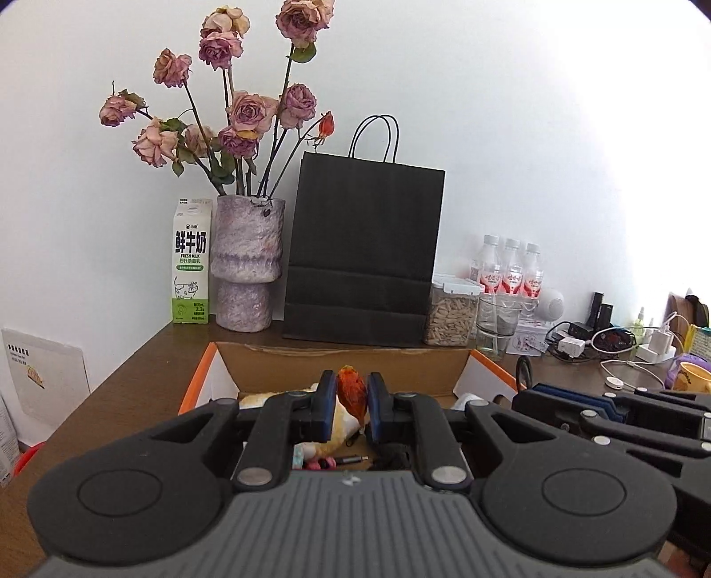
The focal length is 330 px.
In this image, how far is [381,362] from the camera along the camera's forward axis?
390 mm

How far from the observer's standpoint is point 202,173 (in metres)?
0.599

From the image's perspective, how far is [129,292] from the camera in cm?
63.7

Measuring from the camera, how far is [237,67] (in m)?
0.545

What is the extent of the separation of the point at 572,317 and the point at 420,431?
2.942 ft

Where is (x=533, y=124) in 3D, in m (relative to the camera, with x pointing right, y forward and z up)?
(0.433, 0.632, 0.414)

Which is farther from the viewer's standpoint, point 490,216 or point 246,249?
point 490,216

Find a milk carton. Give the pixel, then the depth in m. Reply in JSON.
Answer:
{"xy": [190, 267], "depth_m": 0.548}

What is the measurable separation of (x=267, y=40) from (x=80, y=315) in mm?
790

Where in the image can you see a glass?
(498,325)

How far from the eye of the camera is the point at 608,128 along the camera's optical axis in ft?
2.112

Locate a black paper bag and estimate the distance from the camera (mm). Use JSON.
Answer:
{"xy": [362, 258], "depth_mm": 563}

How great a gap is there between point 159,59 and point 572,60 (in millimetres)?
987

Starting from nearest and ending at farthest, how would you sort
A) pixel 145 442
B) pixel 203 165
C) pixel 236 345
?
1. pixel 145 442
2. pixel 236 345
3. pixel 203 165

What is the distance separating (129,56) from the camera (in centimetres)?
49.3

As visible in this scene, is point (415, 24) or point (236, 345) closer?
point (236, 345)

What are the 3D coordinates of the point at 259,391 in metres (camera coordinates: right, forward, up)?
(-0.109, 0.369, -0.111)

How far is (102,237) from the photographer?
1.968 feet

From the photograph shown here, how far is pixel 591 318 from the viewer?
75.6 cm

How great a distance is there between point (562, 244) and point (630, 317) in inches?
16.89

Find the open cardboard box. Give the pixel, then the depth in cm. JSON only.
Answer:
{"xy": [347, 359], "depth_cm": 37.9}
